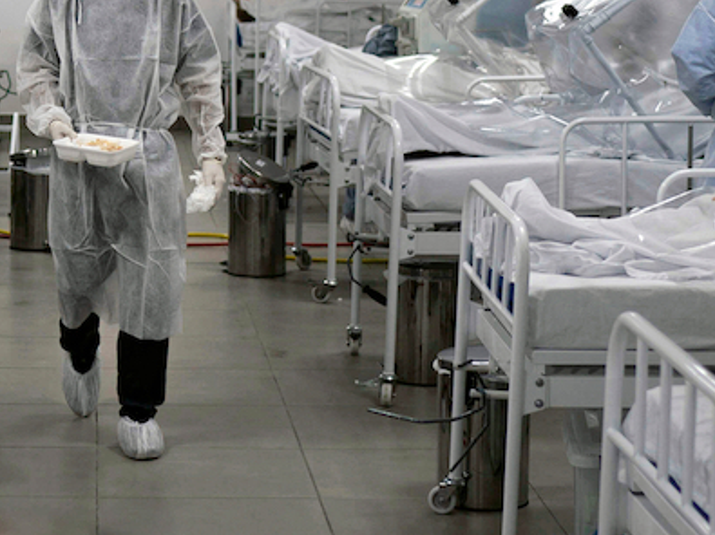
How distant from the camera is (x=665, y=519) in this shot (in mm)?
3214

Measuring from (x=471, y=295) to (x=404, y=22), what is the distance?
16.8 ft

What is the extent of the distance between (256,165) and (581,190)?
2923 millimetres

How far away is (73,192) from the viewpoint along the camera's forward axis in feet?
18.4

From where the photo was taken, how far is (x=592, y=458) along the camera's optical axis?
14.6 feet

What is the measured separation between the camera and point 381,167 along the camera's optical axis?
6789mm

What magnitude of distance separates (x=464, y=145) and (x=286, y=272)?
2482 millimetres

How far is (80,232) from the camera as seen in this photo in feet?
18.5

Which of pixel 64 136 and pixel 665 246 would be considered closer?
pixel 665 246

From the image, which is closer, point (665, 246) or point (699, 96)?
point (665, 246)

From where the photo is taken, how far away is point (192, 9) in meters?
5.65

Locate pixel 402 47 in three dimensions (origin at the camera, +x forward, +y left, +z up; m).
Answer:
(10.05, -0.24, 1.24)

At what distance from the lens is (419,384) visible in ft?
21.9

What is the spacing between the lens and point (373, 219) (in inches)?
274

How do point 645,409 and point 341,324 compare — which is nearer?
point 645,409

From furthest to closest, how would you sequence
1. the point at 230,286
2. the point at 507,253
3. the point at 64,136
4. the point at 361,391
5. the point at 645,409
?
1. the point at 230,286
2. the point at 361,391
3. the point at 64,136
4. the point at 507,253
5. the point at 645,409

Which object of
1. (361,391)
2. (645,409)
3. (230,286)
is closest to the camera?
(645,409)

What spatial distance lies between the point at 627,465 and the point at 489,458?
5.78 ft

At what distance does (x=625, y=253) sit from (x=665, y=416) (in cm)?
130

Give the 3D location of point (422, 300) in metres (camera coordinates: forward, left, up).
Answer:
(6.55, -0.23, -0.12)

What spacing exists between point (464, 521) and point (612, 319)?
3.82ft

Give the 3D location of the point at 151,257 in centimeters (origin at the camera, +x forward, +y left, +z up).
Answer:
(557, 66, 3)

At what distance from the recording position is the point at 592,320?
13.9 ft
